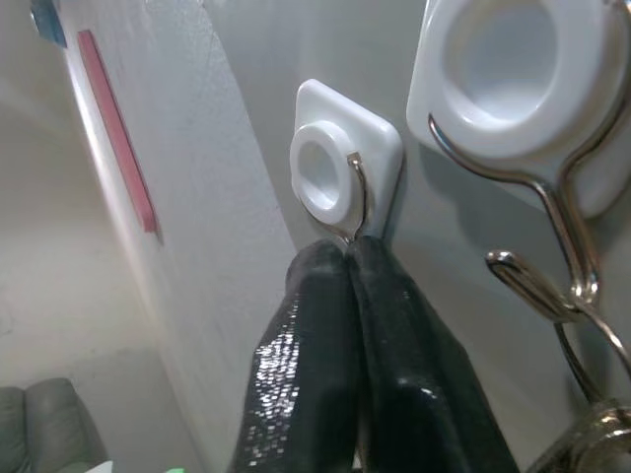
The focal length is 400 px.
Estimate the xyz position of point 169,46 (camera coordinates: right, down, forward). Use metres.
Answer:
(-0.087, -0.110, 0.236)

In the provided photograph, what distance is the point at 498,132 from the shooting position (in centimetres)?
6.3

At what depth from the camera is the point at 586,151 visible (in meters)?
0.06

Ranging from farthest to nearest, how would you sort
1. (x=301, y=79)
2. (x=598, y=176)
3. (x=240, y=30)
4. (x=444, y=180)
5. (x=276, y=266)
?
(x=276, y=266) > (x=240, y=30) > (x=301, y=79) > (x=444, y=180) > (x=598, y=176)

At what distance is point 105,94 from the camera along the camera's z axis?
1.862ft

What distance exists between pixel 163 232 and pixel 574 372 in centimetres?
48.7

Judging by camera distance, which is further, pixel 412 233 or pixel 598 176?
pixel 412 233

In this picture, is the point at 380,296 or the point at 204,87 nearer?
the point at 380,296

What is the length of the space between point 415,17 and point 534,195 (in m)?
0.04

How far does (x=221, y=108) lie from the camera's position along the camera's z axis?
0.19 m

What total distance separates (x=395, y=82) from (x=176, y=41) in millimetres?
181

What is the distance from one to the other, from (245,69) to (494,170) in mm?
117

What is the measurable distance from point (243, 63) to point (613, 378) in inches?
5.86

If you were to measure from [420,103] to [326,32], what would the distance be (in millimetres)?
40

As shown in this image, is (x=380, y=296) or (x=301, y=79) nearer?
(x=380, y=296)

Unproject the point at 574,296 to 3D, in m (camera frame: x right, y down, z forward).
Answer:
(0.040, 0.010, 0.062)

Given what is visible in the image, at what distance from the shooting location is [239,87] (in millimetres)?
166

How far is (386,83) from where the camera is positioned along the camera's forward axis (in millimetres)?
87

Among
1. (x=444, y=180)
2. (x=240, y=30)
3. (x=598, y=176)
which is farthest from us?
(x=240, y=30)

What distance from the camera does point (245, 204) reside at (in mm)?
198

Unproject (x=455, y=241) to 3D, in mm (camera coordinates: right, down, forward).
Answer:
(30, 2, 85)

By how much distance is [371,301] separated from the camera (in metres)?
0.07

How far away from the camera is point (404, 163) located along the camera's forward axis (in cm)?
9.3
